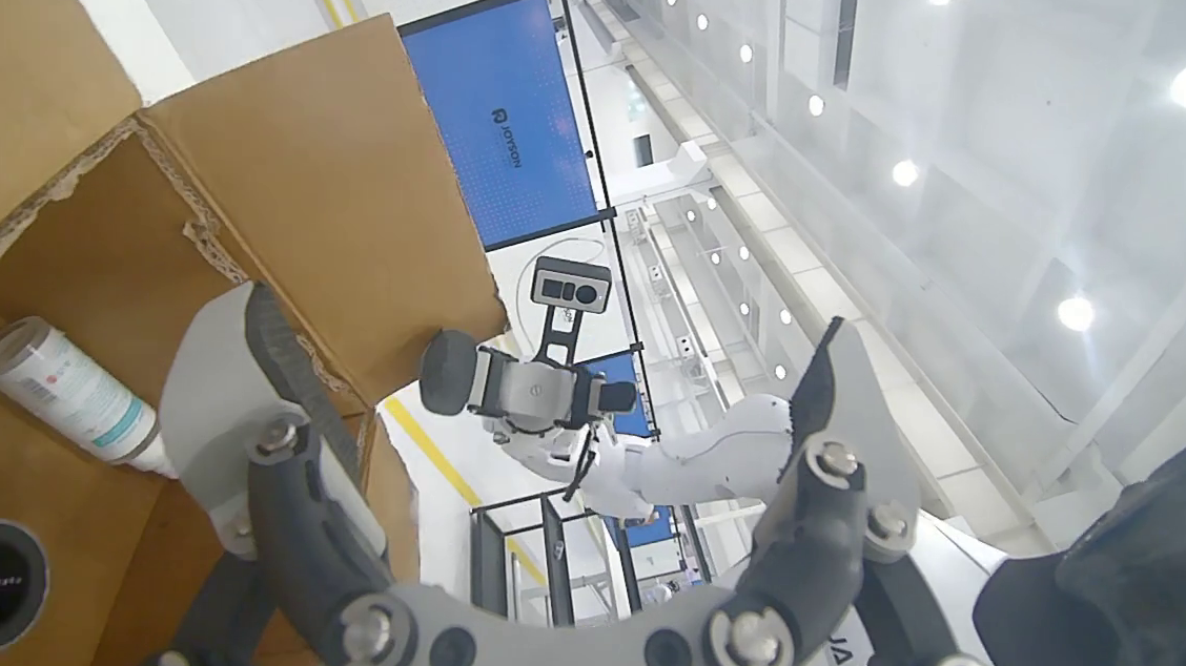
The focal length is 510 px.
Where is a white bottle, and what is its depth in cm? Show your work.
Pixel: (67, 393)
Edge pixels: (62, 436), (108, 372)
Apparent size = sqrt((108 - 62)^2 + (436 - 372)^2) = 79 px
True size ≈ 4.1 cm
Depth = focal length * true size / apparent size = 510 * 4.1 / 79 = 26.5 cm
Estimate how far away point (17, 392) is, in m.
0.241
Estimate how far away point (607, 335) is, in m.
4.530
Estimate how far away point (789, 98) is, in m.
5.596
